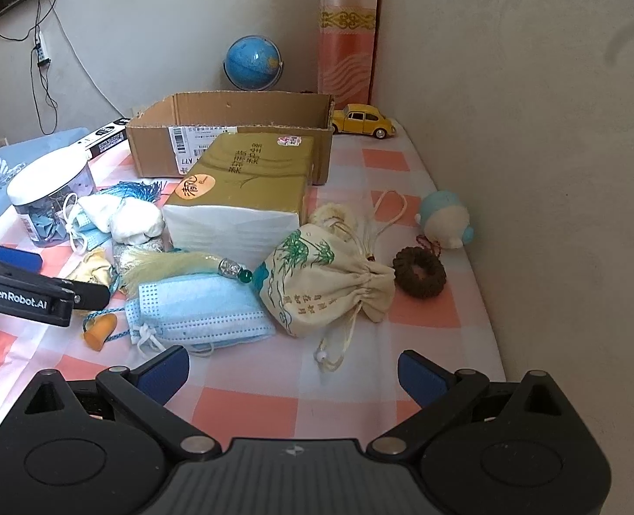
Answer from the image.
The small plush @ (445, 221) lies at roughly 25.3 cm from the camera.
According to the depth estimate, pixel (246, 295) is 19.4 cm from the camera.
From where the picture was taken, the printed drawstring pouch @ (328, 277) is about 18.7 cm away.
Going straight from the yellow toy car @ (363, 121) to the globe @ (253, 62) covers 73.2 cm.
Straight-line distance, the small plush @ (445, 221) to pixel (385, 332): 11.1 cm.
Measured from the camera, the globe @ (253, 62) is 94.2 cm away.
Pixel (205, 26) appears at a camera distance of 98.7 cm.
